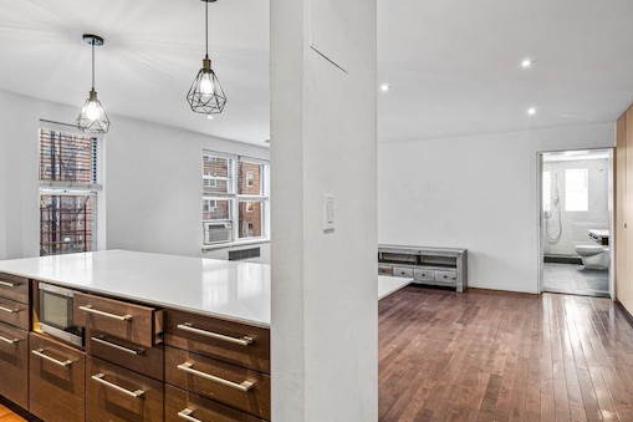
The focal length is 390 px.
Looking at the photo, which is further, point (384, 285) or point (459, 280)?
point (459, 280)

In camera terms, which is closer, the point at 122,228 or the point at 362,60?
the point at 362,60

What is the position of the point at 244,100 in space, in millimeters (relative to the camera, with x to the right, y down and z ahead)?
(-767, -1189, 4221)

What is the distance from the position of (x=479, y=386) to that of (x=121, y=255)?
9.63 feet

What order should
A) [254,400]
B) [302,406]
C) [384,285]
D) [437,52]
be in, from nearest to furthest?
[302,406] < [254,400] < [384,285] < [437,52]

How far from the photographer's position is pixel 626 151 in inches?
172

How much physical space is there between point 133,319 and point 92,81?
8.30 feet

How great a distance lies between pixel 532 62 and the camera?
2.98m

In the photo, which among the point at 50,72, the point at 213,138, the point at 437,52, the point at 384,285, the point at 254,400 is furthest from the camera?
the point at 213,138

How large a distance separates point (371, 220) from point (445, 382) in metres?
1.85

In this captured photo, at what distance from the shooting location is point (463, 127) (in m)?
5.42

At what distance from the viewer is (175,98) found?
4.17 m

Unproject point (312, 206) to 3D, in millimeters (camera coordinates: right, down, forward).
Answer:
(-9, -14, 1180)

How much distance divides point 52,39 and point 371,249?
2654 mm

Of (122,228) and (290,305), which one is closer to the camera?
(290,305)

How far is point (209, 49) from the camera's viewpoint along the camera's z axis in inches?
113

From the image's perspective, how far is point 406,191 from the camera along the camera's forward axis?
21.6 ft

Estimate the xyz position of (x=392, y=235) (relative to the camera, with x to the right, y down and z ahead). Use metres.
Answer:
(1.35, 0.44, 6.74)

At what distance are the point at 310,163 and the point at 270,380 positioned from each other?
75 centimetres

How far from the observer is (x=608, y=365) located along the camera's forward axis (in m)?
3.01

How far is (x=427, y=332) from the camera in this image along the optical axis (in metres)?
3.91

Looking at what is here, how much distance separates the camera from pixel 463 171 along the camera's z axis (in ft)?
19.8

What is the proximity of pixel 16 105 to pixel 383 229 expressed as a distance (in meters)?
5.21
